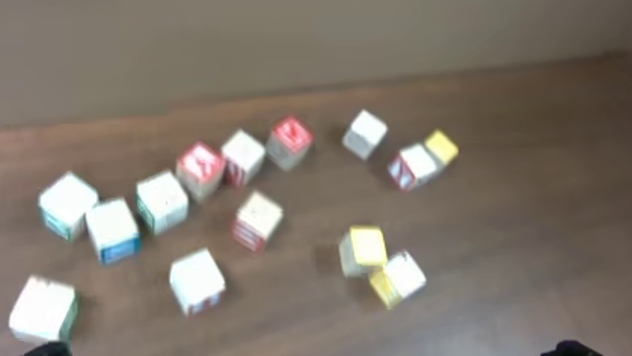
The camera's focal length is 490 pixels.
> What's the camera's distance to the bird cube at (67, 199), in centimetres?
35.9 centimetres.
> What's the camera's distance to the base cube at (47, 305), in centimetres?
31.9 centimetres.
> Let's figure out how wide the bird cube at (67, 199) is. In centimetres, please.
The bird cube at (67, 199): about 3.5 centimetres.
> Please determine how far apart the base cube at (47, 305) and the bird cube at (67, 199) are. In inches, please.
Somewhere around 3.2 inches.
